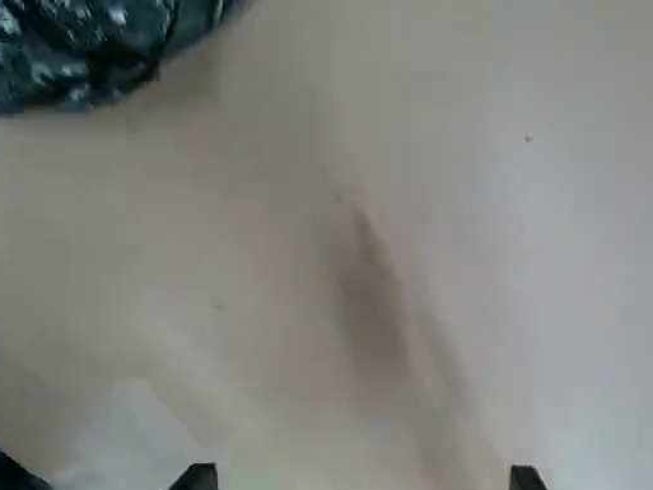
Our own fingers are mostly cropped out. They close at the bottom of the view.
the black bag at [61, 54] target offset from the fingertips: 27 cm to the left / 23 cm up / 27 cm forward
